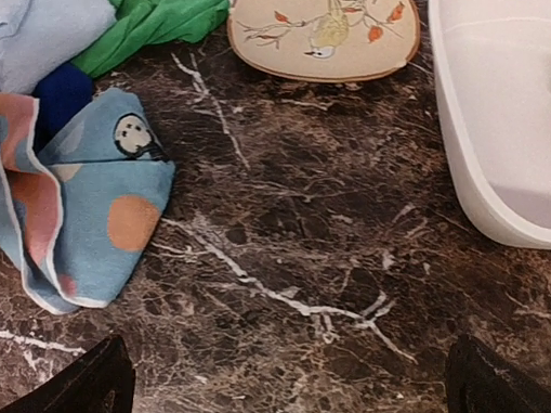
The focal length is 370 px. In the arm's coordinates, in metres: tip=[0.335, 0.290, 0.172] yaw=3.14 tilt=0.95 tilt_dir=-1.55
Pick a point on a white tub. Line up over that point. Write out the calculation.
White tub: at (529, 188)
Going straight down, the gripper lands at: (299, 360)
Gap right in the image ≈ 0.205 m
Gap up in the image ≈ 0.122 m
Image right, in the arm's axes = (cos(yaw), sin(yaw)) = (cos(3.14), sin(3.14)) = (-1.000, 0.002)
Image up, in the arm's axes = (-sin(yaw), cos(yaw)) = (-0.002, -1.000)
Move = gap right · image right + gap up · image up = 0.205 · (-1.000, 0.002) + 0.122 · (-0.002, -1.000) = (-0.205, -0.122) m
Target = tip + move = (0.335, 0.290) + (-0.205, -0.122) = (0.130, 0.168) m
Length of the move = √((-0.205)² + (-0.122)²) = 0.239 m
Lined up before moving (within 0.02 m)? 0.239 ≥ 0.02, so no
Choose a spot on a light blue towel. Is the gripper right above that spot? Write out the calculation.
Light blue towel: at (49, 15)
Going straight down, the gripper lands at: (299, 360)
Gap right in the image ≈ -0.276 m
Gap up in the image ≈ 0.320 m
Image right, in the arm's axes = (cos(yaw), sin(yaw)) = (cos(3.14), sin(3.14)) = (-1.000, 0.002)
Image up, in the arm's axes = (-sin(yaw), cos(yaw)) = (-0.002, -1.000)
Move = gap right · image right + gap up · image up = -0.276 · (-1.000, 0.002) + 0.320 · (-0.002, -1.000) = (0.275, -0.321) m
Target = tip + move = (0.335, 0.290) + (0.275, -0.321) = (0.610, -0.031) m
Length of the move = √(0.275² + (-0.321)²) = 0.423 m
Lined up (within 0.02 m)? 0.423 ≥ 0.02, so no
